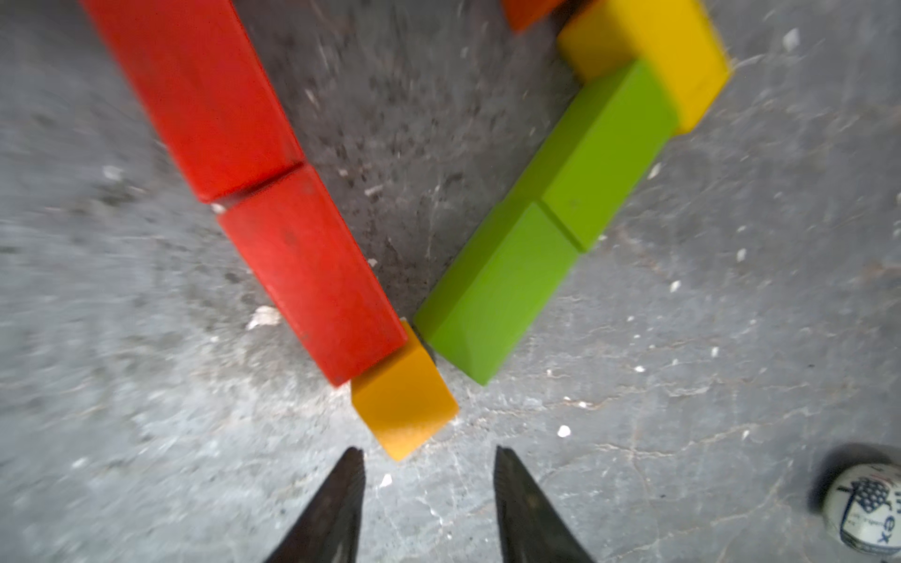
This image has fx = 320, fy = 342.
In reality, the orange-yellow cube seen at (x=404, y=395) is twenty-nine millimetres wide.
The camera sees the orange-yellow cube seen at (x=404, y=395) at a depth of one hundred seven millimetres.
